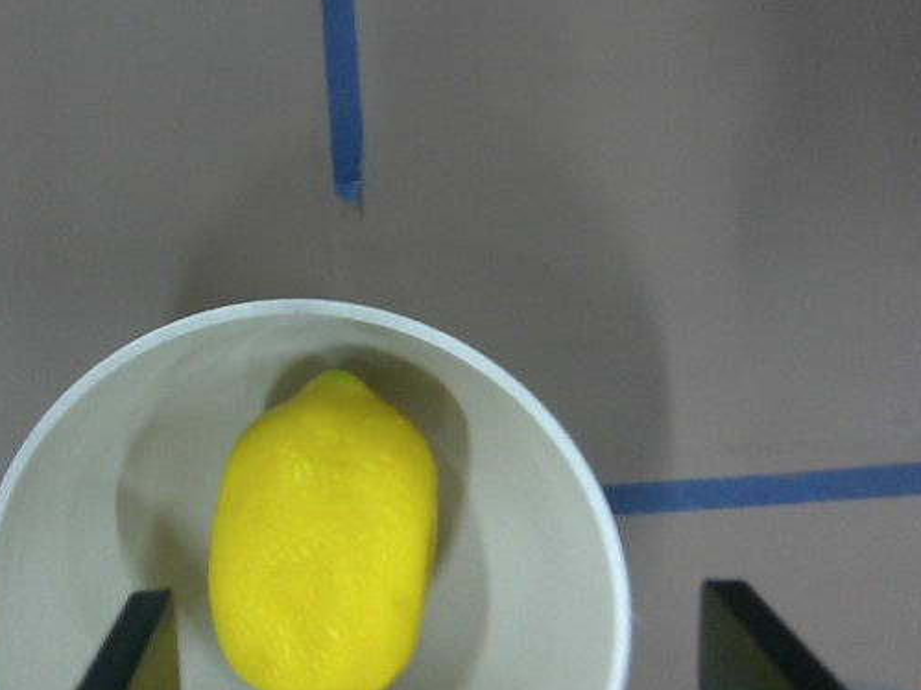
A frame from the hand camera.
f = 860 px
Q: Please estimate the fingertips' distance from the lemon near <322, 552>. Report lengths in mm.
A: My estimate: 50 mm.
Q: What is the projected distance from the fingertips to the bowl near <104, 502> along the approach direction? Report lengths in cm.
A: 7.5 cm along the approach axis.
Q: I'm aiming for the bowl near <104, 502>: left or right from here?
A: For the bowl near <104, 502>, it's left.
